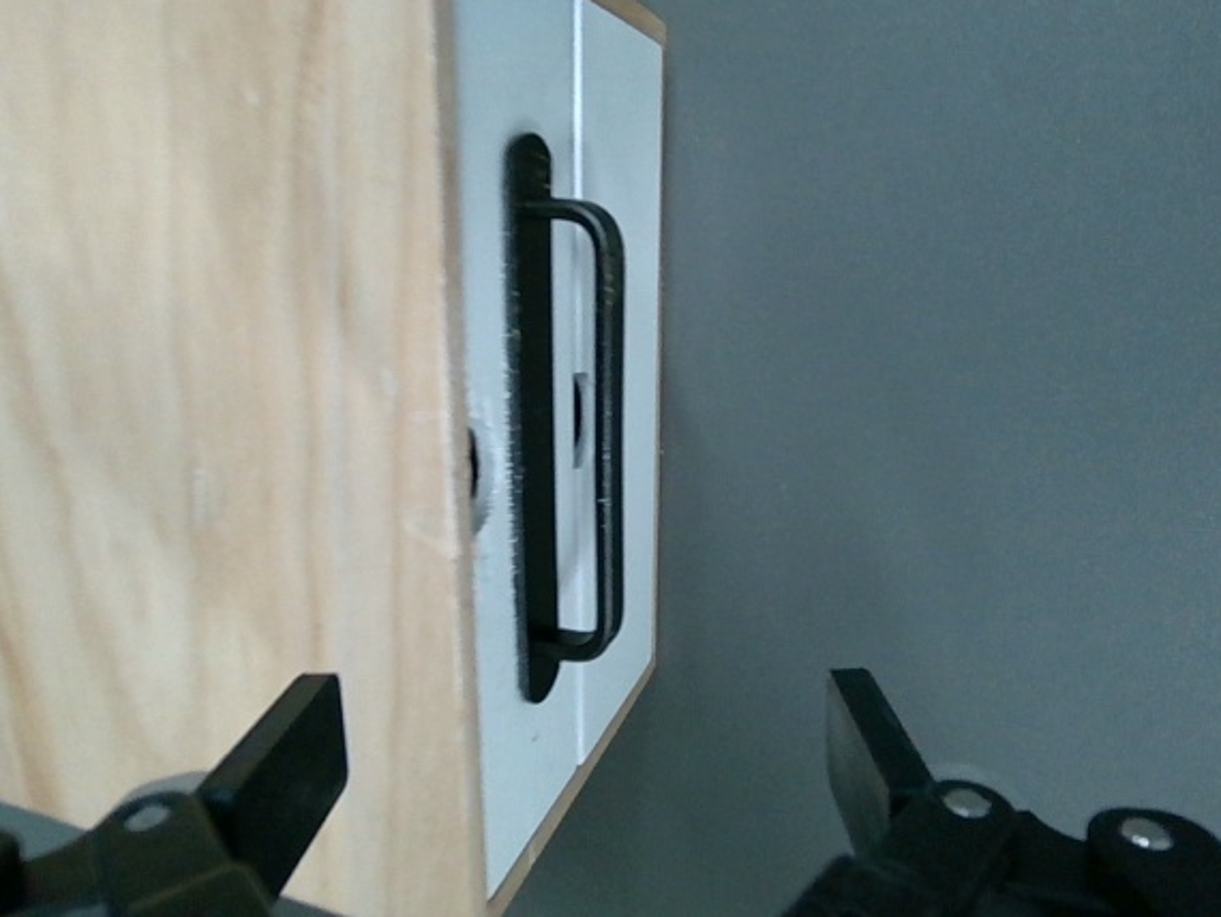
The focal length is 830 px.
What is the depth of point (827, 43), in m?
0.381
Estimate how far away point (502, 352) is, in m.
0.271
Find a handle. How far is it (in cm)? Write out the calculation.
Location: (551, 643)
Opposite edges: (565, 199), (574, 660)
Span in the image = sqrt((574 - 565)**2 + (660 - 199)**2) = 461 px
Physical span ~ 16.8 cm
Distance = focal length * physical span / span in the image = 830 * 16.8 / 461 = 30.2 cm
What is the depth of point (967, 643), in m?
0.420
